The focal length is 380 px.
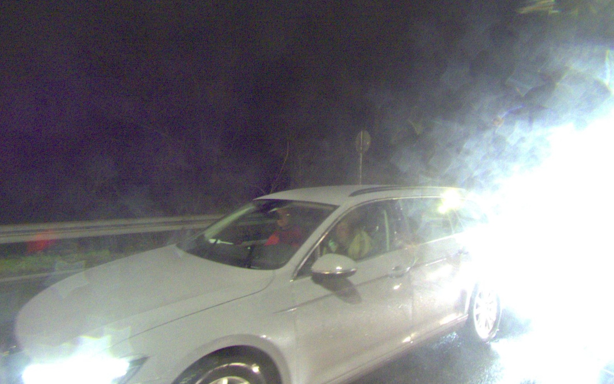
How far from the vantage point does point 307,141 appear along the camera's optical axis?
16351mm

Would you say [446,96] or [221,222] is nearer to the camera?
[221,222]

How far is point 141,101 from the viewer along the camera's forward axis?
1485 centimetres

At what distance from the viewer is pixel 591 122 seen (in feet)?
110

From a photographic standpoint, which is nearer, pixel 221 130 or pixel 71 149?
pixel 71 149

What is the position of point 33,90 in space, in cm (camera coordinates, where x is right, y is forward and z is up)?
(-911, 1259, 324)

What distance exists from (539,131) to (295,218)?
31539 millimetres

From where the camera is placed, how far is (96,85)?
13.6 metres

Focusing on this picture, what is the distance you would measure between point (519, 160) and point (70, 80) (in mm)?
32288

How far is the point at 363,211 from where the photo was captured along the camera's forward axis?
3.15 m

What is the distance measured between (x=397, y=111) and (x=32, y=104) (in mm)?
18115

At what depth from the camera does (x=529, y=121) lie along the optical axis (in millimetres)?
29915

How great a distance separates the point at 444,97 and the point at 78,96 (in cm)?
2048

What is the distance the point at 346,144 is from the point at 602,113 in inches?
1065

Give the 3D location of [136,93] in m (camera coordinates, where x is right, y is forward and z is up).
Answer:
(-6.45, 14.38, 3.57)

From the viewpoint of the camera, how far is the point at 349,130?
2329 centimetres

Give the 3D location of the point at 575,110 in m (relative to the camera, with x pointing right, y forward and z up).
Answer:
(25.95, 37.16, 7.54)

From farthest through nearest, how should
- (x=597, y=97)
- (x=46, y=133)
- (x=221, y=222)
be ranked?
(x=597, y=97) → (x=46, y=133) → (x=221, y=222)

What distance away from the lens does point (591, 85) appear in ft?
139

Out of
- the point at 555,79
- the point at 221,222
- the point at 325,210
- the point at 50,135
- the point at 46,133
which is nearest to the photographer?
the point at 325,210

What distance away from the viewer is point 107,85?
13852mm

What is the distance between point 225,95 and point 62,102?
6.08m

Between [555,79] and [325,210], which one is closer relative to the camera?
[325,210]
